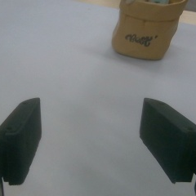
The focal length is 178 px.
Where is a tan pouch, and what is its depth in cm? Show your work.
Position in the image: (147, 31)
Edges: (118, 18), (175, 32)
Size in pixels = √((175 − 118)² + (32 − 18)²) = 59 px
Actual size ≈ 7.3 cm
Distance from the camera = focal length × actual size / size in pixels = 178 × 7.3 / 59 = 22.0 cm
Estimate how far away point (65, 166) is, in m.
0.17
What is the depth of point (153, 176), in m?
0.16
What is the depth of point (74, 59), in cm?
27.3
